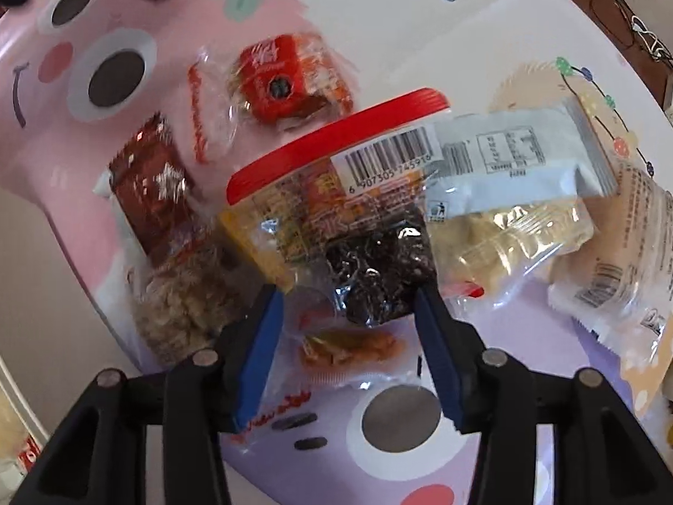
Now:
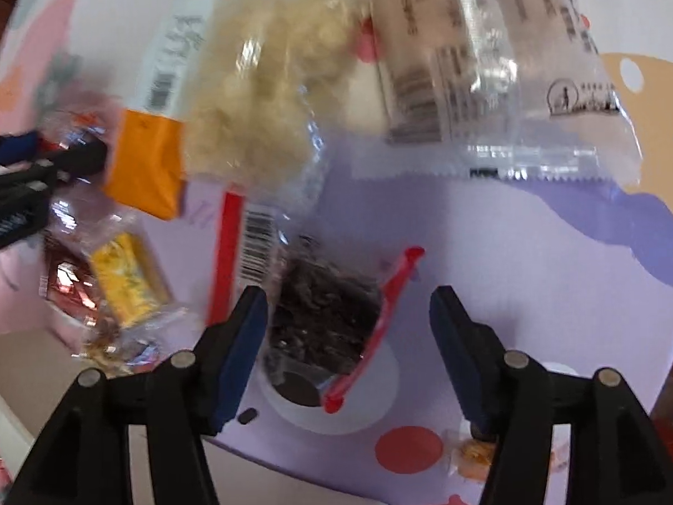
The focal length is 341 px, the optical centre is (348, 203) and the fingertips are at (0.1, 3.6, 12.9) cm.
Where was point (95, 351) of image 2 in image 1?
[190, 301]
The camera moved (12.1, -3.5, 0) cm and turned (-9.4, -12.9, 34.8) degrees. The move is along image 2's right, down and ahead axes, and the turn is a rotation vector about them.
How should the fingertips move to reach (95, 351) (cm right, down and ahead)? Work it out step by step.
Same point in image 1: (190, 301)
Lens distortion: too large to triangulate
Depth by eye ≈ 12.8 cm
Right of the camera ≈ -13.2 cm
Down from the camera ≈ 7.7 cm
Offset = (right, down, depth) - fingertips = (-13.2, 7.7, 12.8) - (0.1, 3.6, 12.9) = (-13.3, 4.1, -0.1) cm
Between the fingers? no
